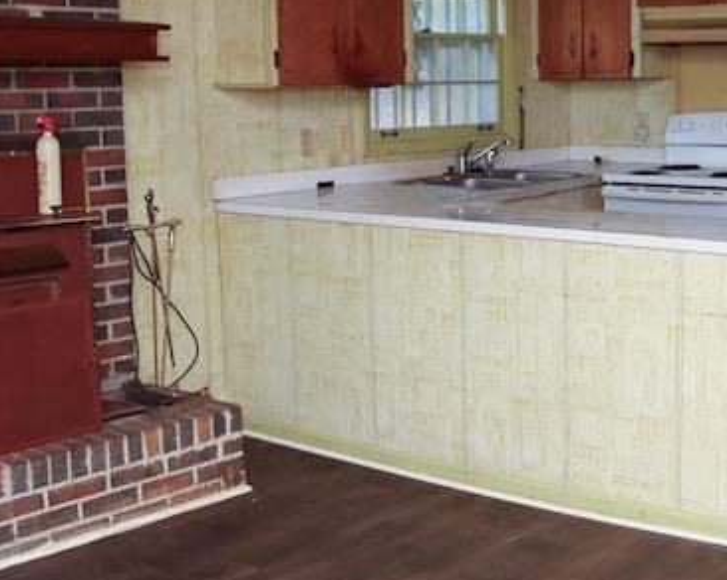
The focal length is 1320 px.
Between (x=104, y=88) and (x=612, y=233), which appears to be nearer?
(x=612, y=233)

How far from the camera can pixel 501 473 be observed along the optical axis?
4266 mm

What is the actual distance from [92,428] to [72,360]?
223mm

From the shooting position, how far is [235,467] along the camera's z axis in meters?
4.38

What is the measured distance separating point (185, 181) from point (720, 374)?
212 cm

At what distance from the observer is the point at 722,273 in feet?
11.9

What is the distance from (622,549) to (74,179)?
212cm

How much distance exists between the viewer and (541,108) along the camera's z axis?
6.49 m

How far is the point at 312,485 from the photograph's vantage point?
444 cm

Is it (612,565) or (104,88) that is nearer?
(612,565)

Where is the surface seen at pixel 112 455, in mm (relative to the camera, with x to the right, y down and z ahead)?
(-752, 496, 4043)

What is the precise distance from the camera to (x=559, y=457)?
13.5 feet

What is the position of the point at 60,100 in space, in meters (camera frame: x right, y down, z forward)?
(-1.00, -0.63, 4.39)

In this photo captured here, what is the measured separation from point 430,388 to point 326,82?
1.27 m

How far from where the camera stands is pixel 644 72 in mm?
6142

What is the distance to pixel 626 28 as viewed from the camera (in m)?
6.07

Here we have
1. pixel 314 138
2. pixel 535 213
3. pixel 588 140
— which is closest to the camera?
pixel 535 213

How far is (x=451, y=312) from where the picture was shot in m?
4.32

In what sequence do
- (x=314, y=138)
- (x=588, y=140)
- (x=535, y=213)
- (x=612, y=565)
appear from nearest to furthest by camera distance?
(x=612, y=565), (x=535, y=213), (x=314, y=138), (x=588, y=140)

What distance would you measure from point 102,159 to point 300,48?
831 mm

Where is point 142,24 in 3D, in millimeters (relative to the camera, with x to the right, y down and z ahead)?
(-727, -871, 4328)

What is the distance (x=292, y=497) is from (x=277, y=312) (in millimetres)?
802

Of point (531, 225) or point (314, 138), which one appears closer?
point (531, 225)
